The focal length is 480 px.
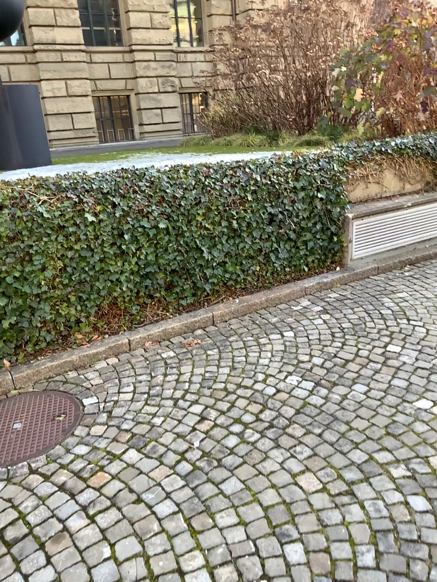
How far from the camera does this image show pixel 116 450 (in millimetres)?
2504

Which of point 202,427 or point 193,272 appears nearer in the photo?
point 202,427

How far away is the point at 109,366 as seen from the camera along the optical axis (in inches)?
133

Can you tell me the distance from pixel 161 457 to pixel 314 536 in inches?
33.7

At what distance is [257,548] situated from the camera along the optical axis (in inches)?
74.1

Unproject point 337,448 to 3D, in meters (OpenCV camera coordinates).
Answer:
(0.60, 0.82, 2.41)

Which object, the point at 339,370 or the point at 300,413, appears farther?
the point at 339,370

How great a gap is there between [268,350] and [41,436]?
1598mm

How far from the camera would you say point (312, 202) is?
4.65 m

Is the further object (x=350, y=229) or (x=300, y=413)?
(x=350, y=229)

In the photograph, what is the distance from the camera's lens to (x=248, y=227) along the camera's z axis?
4312 mm

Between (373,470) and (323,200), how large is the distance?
118 inches

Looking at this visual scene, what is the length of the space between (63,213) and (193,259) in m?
1.12

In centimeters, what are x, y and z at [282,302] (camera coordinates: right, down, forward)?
(57, 16, 423)

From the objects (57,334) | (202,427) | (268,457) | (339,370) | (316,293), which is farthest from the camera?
(316,293)

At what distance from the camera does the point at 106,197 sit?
3.63 m

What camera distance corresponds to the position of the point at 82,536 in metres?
1.99

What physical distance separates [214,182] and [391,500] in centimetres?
283

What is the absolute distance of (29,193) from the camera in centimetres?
339

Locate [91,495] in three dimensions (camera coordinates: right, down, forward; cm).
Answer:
(-58, 97, 221)

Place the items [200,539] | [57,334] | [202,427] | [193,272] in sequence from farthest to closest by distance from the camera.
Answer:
[193,272] > [57,334] > [202,427] > [200,539]

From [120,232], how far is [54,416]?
4.72ft

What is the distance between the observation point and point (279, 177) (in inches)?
175
